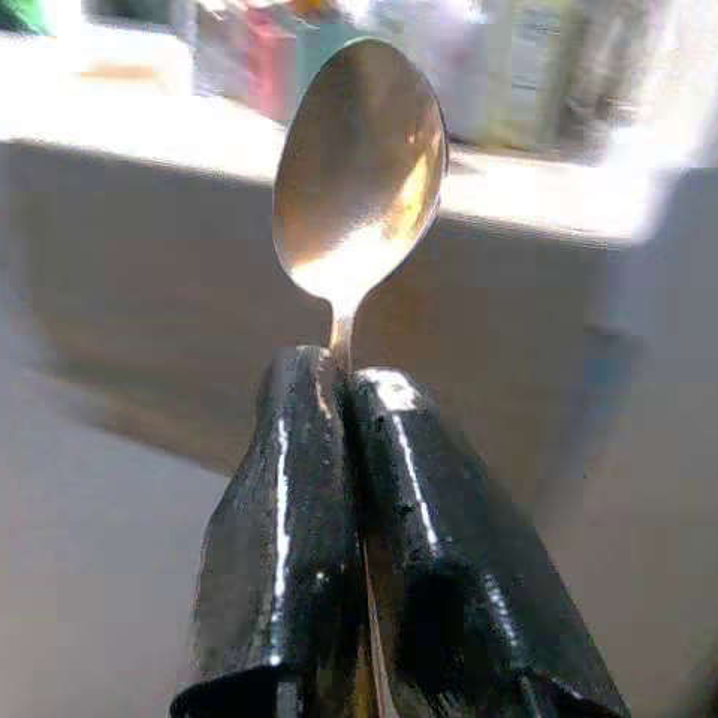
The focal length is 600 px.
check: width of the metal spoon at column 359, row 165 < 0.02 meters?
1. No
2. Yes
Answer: 1. No
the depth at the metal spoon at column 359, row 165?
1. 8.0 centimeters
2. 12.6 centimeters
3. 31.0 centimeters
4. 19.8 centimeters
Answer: 2. 12.6 centimeters
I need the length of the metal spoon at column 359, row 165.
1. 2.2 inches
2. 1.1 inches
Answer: 1. 2.2 inches
